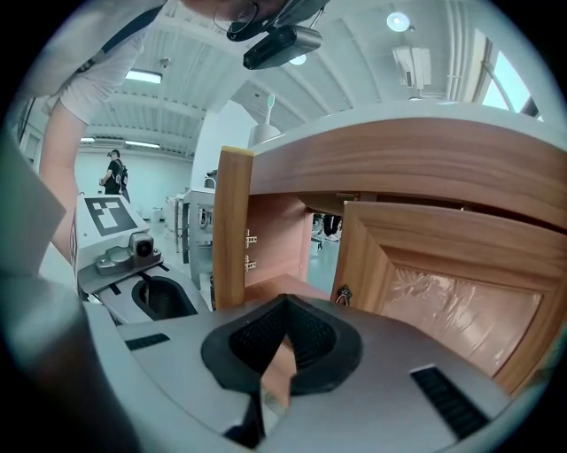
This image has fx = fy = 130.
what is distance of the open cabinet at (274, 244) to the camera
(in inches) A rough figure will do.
About 18 in

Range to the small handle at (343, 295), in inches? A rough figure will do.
About 5 in

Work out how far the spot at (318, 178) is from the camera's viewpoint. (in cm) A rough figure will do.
About 16 cm

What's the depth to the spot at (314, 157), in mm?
About 160 mm

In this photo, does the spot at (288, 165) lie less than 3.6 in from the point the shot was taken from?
No

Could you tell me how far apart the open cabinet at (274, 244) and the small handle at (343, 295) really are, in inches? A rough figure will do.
About 13 in

